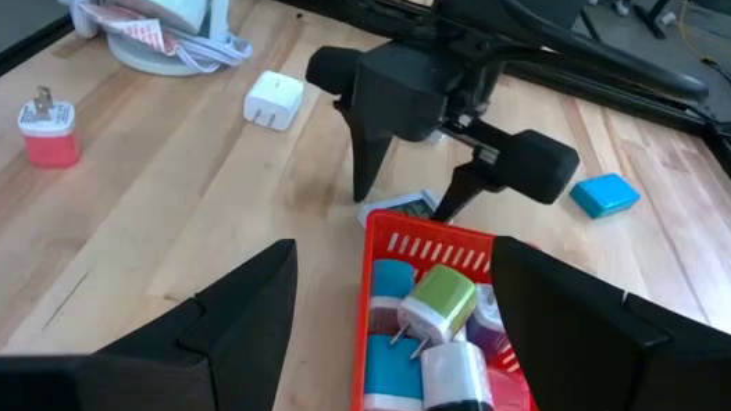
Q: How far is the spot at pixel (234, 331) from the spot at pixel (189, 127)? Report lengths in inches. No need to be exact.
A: Approx. 13 inches.
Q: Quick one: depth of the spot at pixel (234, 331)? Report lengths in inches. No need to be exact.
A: Approx. 3 inches.
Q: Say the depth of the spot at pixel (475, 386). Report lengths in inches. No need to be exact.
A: Approx. 8 inches.
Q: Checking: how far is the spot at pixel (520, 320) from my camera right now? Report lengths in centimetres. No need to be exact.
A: Approx. 9 centimetres.
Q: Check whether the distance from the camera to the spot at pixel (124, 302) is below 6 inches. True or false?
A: False.
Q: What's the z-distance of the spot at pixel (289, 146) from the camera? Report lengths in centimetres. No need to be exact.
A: Approx. 38 centimetres.
